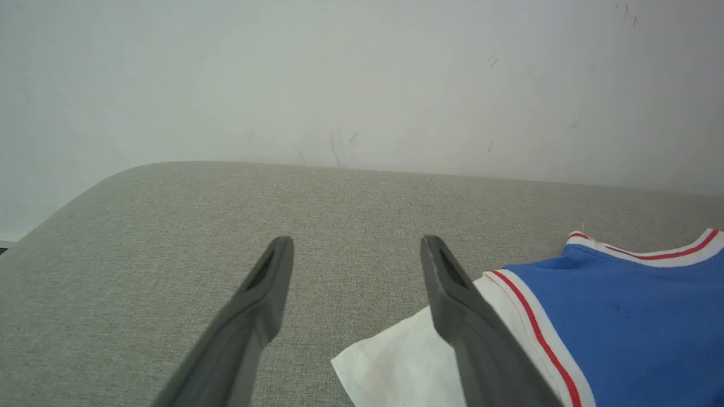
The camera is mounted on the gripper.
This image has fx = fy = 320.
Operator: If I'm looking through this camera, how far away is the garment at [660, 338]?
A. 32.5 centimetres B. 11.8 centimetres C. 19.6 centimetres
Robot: C
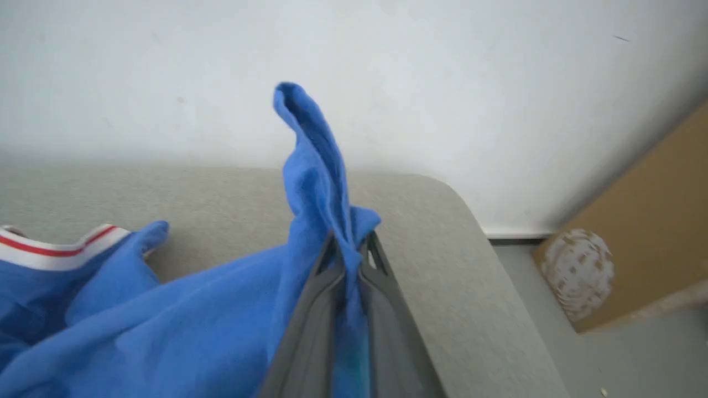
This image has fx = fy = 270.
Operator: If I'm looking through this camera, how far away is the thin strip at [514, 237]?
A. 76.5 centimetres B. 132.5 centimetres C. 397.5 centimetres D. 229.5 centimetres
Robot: A
